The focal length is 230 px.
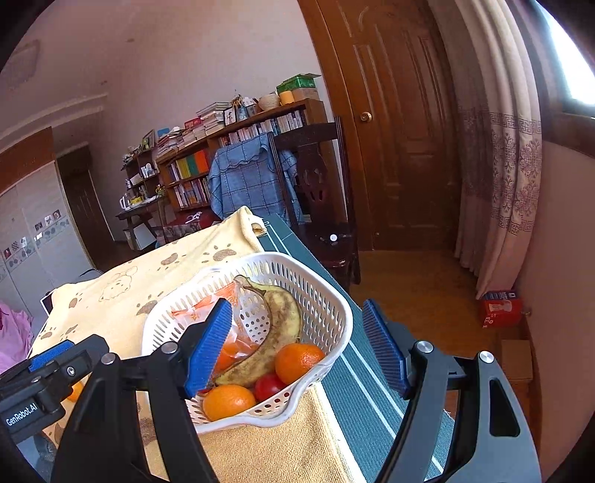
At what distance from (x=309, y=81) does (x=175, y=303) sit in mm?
1386

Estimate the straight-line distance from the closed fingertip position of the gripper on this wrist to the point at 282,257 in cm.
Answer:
10.5

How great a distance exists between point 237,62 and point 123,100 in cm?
223.5

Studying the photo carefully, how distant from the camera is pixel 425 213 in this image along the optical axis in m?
1.312

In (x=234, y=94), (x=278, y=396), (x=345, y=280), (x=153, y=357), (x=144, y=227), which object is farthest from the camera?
(x=144, y=227)

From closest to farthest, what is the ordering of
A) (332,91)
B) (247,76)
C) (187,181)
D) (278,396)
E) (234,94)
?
(278,396) < (332,91) < (247,76) < (234,94) < (187,181)

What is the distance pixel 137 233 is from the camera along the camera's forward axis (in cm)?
271.2

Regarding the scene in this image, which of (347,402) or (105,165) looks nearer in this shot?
(347,402)

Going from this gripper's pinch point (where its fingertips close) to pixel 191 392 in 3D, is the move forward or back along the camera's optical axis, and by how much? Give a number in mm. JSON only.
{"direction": "back", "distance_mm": 70}

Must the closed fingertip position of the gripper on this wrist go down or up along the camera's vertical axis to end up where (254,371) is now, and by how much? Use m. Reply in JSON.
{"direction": "down", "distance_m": 0.071}

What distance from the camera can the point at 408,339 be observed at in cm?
7.7

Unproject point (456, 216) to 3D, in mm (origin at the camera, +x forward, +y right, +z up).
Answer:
(1203, 1046, 177)

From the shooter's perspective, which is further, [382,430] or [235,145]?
[235,145]

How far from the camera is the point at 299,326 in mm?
197

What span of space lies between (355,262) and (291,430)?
1.194 metres

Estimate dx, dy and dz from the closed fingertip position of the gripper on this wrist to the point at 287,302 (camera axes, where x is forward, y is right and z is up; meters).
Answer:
(0.080, -0.008, -0.019)

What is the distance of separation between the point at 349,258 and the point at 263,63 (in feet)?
4.718

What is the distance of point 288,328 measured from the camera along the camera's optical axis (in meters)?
0.193

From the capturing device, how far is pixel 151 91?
5.800ft

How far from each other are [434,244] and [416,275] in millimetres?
312

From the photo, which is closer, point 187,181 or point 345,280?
point 345,280

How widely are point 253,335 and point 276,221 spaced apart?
35.0cm

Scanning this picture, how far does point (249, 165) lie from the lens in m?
1.274

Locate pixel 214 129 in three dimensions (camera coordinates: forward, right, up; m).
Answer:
(1.416, -0.572, 0.812)

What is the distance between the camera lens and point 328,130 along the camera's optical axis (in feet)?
3.306

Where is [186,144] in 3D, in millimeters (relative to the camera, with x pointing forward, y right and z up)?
(1593, -883, 812)

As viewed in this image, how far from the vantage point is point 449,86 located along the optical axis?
0.863 m
